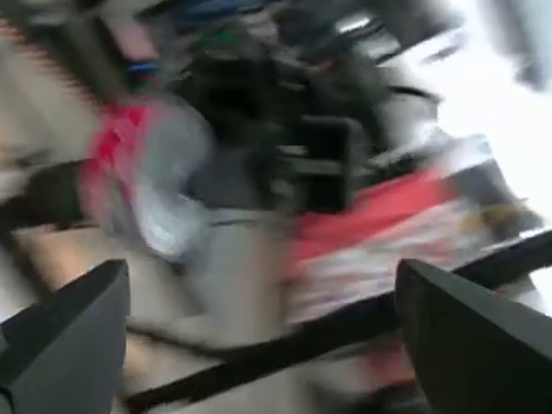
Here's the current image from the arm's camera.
Question: Please give distance of the spot at pixel x=415, y=49 from the spot at pixel x=54, y=311. Use feet.
Answer: 14.2 feet

Question: Please report the distance between the lens and the spot at pixel x=415, y=49. Use feet.
Answer: 13.5 feet

Question: Give the depth of the spot at pixel x=326, y=270 relative to the camera. Use feet.
Answer: 13.6 feet

Question: Ranking the spot at pixel x=54, y=311 and the spot at pixel x=446, y=38 by distance from the camera, which comes out farther?
Answer: the spot at pixel x=446, y=38

Question: Depth-wise, the spot at pixel x=117, y=339 or the spot at pixel x=466, y=146: which comes first?
Answer: the spot at pixel x=117, y=339

